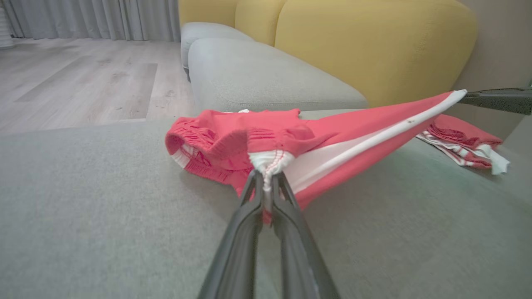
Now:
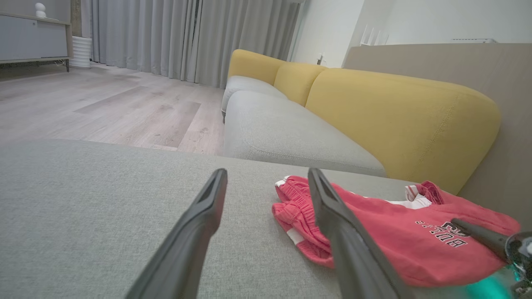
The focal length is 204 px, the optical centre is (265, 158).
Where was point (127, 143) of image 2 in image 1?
[88, 124]
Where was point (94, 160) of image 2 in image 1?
[49, 152]
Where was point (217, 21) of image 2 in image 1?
out of view
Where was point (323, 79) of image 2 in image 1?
[290, 10]
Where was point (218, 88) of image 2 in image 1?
[173, 41]
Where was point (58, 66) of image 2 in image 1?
out of view
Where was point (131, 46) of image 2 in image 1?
[56, 9]
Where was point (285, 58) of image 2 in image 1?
out of view
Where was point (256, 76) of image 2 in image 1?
[213, 20]
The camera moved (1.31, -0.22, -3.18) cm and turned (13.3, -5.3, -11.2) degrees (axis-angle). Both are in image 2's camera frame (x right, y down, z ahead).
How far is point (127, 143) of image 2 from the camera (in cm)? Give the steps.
Match in image 1: (88, 124)
Lens distortion: too large to triangulate
Depth by eye ≈ 108.0 cm
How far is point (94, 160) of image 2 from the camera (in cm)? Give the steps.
Match in image 1: (49, 152)
Lens distortion: too large to triangulate
Depth by eye ≈ 29.9 cm
